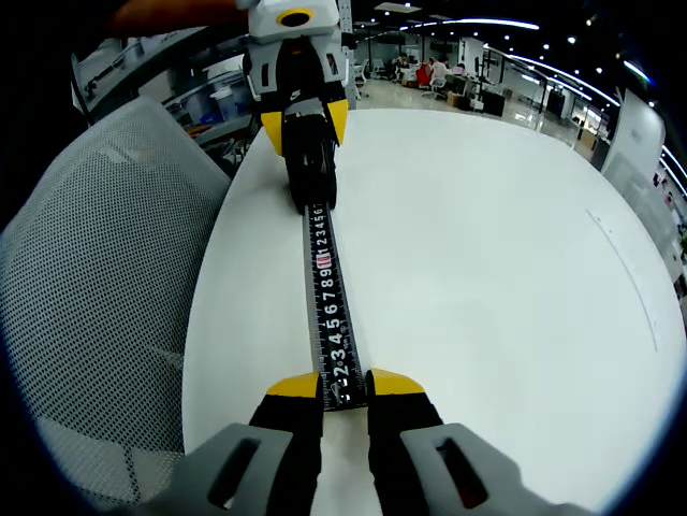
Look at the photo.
Q1. Which of the spot at pixel (490, 357) and the spot at pixel (454, 234) is at the front, depth-wise?
A1. Looks like the spot at pixel (490, 357).

Q2. Which of the spot at pixel (526, 180) and the spot at pixel (259, 258) is at the front, depth-wise?
A2. Looks like the spot at pixel (259, 258).

Q3. Which of the spot at pixel (361, 210) and the spot at pixel (486, 147) is at the front, depth-wise?
A3. Looks like the spot at pixel (361, 210).

Q4. In this picture, how far from the camera is the spot at pixel (216, 411) (centimetres)?
A4. That's 11.0 cm.

Q5. How far is the spot at pixel (526, 180) away from the spot at pixel (216, 411) (centimetres)?
A5. ~47.5 cm

